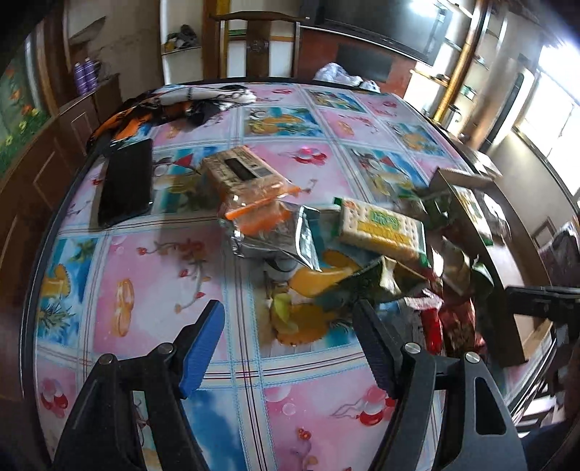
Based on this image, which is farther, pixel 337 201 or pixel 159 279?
pixel 337 201

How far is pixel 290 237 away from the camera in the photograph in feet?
0.595

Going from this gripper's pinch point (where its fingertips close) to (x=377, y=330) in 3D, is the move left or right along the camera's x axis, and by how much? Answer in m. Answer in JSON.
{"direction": "right", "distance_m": 0.037}

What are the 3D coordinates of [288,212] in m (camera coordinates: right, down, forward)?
(-0.001, -0.028, 0.196)

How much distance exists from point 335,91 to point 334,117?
204 millimetres

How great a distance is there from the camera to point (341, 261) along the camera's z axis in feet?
0.664

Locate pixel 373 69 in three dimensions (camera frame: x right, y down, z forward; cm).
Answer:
(68.2, -140.5, 128.3)

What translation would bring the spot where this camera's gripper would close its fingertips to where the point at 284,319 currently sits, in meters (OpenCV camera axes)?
(-0.003, 0.024, 0.036)

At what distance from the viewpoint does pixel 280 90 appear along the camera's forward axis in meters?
0.444

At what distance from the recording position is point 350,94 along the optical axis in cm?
49.5

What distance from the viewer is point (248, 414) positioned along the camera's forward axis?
0.122m

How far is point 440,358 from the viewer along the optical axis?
6.5cm

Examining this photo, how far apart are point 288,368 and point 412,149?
0.427m

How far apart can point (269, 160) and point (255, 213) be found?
0.116 metres

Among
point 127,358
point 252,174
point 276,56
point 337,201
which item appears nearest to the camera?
point 127,358

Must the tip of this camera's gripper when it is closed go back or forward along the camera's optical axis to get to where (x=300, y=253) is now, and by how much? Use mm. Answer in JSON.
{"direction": "forward", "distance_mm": 46}

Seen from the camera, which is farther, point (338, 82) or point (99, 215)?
point (338, 82)

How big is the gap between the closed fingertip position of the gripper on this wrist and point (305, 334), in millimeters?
49

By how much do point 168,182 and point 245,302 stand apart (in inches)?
6.98

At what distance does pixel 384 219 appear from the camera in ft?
0.690

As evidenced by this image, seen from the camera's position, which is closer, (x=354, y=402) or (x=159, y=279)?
(x=354, y=402)

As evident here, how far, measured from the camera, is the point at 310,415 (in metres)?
0.127

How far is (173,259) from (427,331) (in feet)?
0.759

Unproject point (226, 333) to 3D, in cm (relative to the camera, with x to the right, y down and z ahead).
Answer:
(-4.8, 6.8, 15.5)

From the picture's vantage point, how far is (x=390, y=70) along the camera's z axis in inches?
51.22

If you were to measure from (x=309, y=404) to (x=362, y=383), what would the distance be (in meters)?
0.044

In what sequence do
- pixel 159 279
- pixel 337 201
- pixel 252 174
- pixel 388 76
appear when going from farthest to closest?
pixel 388 76 > pixel 337 201 > pixel 252 174 > pixel 159 279
